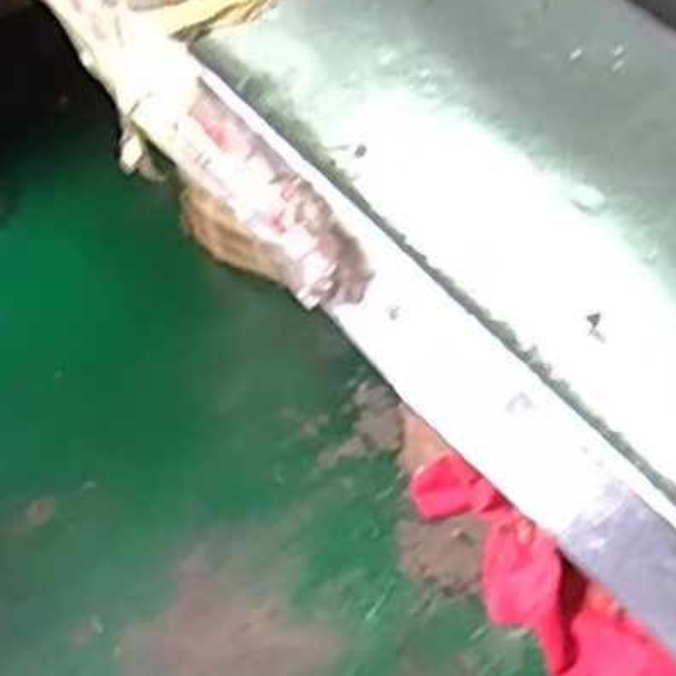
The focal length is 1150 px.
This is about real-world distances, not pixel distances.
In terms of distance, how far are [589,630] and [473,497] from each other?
173 mm

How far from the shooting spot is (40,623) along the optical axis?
1.156 m

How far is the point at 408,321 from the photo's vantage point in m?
0.543

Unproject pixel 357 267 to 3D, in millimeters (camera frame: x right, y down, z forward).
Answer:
(9, -34, 552)

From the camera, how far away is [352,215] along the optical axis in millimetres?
560

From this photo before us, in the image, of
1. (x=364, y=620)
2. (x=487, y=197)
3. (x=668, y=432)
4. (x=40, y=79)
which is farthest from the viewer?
(x=40, y=79)

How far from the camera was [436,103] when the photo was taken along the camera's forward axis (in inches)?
23.92

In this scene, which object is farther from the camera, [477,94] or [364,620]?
[364,620]

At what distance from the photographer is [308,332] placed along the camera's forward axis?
134.2cm

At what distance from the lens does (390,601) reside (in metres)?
1.137

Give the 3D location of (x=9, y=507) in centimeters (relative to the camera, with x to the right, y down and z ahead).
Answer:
(-35.1, 18.2, 122.4)

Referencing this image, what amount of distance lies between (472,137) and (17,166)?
102.2 cm

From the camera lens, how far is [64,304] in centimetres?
137.5

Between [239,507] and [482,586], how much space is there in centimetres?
26.6

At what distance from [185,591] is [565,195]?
2.410 feet

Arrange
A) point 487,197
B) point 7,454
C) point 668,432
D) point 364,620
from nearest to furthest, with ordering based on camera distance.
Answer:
point 668,432 → point 487,197 → point 364,620 → point 7,454

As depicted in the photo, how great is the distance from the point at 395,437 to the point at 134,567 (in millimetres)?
309

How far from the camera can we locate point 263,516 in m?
1.201

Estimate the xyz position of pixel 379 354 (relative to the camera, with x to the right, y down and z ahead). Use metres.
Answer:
(0.020, 0.008, 0.552)

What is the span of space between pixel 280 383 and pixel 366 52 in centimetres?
70.6

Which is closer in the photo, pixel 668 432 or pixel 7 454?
pixel 668 432

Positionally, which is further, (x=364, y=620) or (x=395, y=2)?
(x=364, y=620)

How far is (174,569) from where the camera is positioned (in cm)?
117.7
